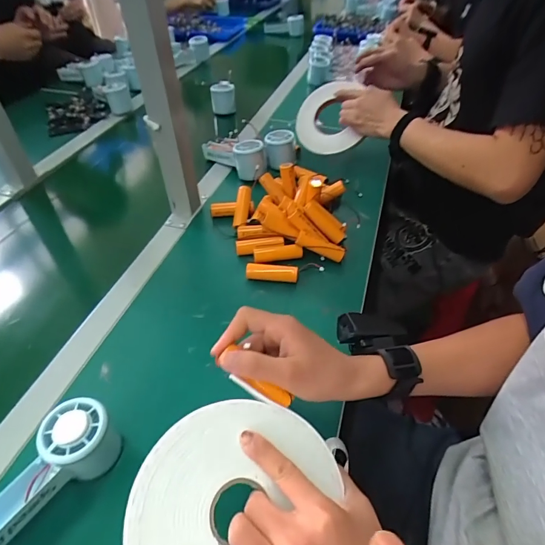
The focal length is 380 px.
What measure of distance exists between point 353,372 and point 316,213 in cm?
30.1

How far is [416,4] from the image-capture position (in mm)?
1684

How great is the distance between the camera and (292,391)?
1.017 feet

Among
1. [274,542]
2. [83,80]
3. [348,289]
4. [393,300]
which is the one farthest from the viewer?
[83,80]

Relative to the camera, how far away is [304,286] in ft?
1.725

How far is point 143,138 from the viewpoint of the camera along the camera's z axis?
3.306 feet

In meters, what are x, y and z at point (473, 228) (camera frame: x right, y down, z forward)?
(0.409, -0.089, 0.768)

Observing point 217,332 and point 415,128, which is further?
point 415,128

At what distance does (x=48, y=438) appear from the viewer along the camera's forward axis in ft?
1.075

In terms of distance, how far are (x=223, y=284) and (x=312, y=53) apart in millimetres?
912

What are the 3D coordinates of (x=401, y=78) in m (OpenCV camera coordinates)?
(0.289, -0.434, 0.844)

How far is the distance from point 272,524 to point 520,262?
0.834m

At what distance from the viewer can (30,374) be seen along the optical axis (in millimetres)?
886

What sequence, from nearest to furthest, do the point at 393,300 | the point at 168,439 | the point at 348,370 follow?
the point at 168,439 < the point at 348,370 < the point at 393,300

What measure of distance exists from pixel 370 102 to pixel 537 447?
1.921 feet

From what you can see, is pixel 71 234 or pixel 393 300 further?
pixel 71 234

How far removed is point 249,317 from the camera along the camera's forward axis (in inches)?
12.85

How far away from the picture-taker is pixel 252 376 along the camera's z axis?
0.307m

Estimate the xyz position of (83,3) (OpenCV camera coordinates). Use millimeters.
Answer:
(-997, -1418, 1988)

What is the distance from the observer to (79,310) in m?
0.860

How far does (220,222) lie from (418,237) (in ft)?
1.297

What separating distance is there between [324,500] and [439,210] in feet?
2.055
